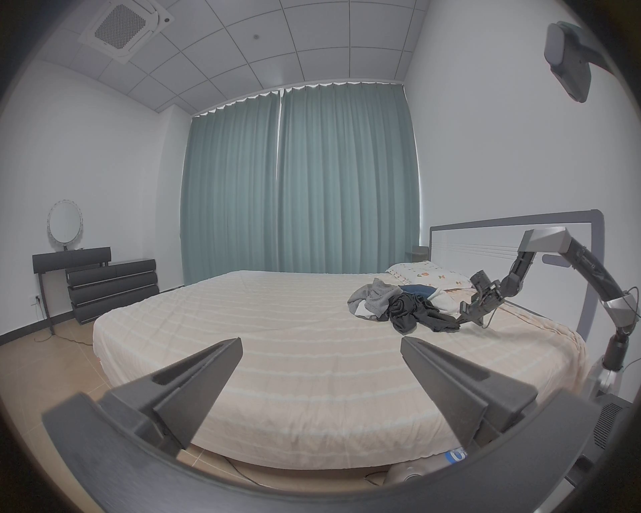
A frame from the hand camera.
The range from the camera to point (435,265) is 1.3 metres.
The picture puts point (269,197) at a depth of 2.0 metres.
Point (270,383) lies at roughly 0.3 metres from the camera.
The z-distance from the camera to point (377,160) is 1.8 metres.
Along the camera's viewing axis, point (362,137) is 1.8 metres out.
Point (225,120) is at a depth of 2.0 metres.
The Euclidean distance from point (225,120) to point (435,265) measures 3.3 metres.
